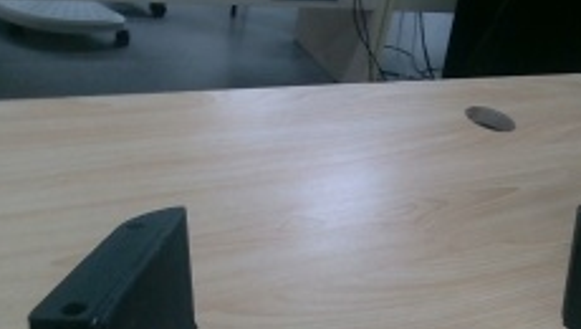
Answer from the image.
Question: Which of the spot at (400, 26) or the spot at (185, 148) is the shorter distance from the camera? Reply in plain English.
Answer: Going with the spot at (185, 148).

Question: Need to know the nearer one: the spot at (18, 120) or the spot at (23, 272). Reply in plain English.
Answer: That would be the spot at (23, 272).

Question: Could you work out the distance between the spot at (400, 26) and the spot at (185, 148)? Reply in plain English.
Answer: ~72.6 in

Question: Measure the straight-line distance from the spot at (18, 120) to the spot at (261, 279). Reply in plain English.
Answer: approx 8.7 in

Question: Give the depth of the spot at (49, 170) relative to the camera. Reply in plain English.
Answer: The depth is 13.9 in.

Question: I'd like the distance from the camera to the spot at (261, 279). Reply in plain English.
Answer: It's about 11.7 in away.

